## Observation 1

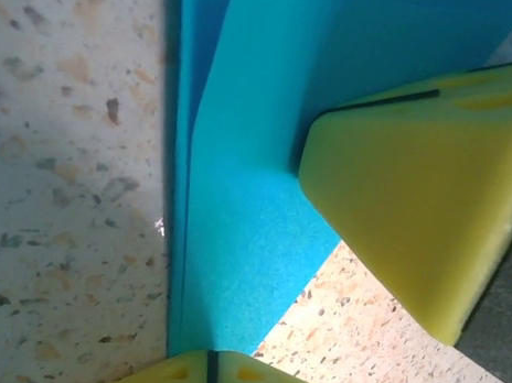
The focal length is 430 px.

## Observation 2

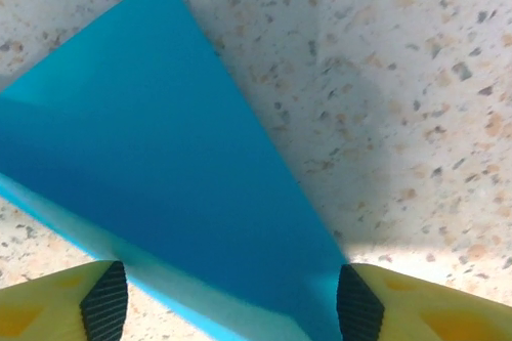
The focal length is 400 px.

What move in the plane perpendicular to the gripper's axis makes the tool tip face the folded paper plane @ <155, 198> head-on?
19 mm to the left / 14 mm up
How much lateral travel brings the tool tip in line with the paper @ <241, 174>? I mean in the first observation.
5 mm to the right
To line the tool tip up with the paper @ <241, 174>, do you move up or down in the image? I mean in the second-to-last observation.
up
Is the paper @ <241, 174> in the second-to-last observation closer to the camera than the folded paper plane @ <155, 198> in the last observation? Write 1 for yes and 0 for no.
1
